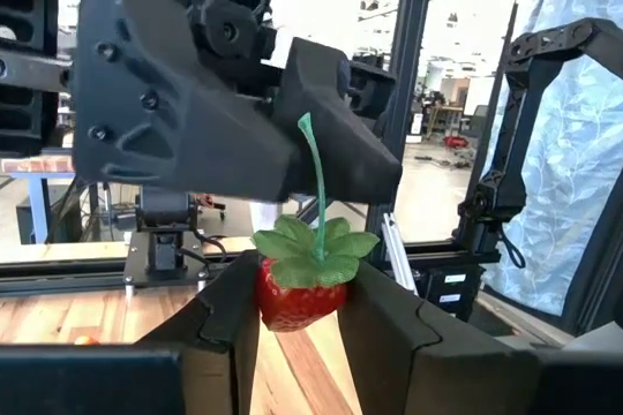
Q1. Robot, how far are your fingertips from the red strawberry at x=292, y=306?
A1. Approximately 20 mm.

